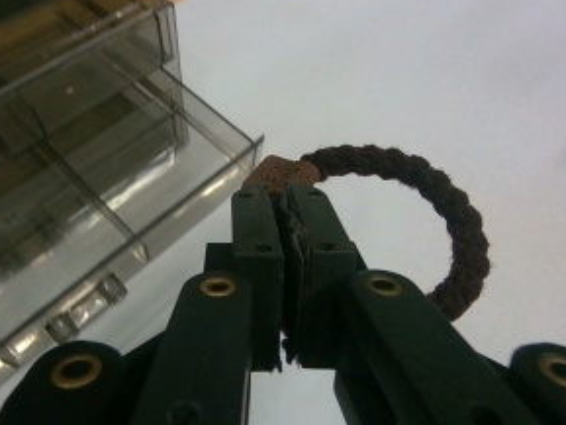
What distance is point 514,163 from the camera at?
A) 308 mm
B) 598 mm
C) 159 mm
A
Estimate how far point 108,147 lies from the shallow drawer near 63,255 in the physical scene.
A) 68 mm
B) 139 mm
A
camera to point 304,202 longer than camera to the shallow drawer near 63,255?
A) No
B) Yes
A
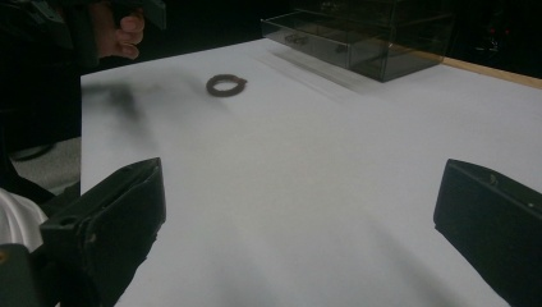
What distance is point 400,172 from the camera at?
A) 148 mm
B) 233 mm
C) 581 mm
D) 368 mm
B
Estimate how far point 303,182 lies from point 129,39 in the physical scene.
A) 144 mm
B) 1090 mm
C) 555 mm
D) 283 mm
D
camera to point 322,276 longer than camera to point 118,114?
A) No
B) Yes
A
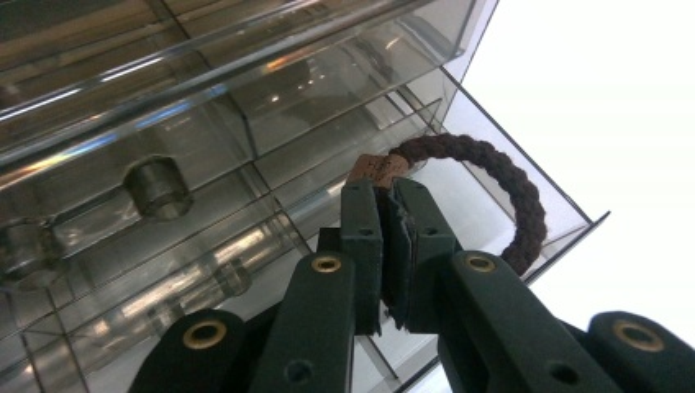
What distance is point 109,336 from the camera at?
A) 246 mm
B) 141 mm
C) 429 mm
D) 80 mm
B
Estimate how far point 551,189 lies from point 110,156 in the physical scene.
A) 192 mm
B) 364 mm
A
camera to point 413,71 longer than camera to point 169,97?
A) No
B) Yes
B
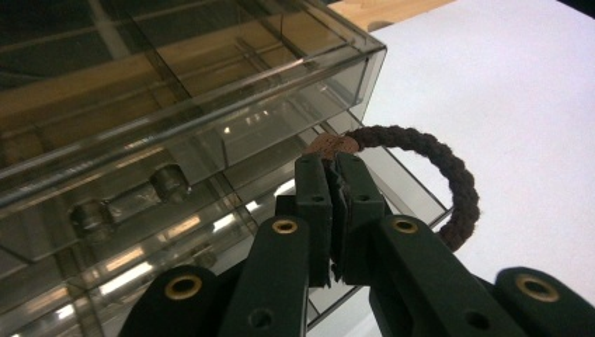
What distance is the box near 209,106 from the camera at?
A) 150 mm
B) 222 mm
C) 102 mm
C
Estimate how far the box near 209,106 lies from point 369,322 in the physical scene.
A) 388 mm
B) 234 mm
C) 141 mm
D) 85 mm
C
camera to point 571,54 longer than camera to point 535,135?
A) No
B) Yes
B
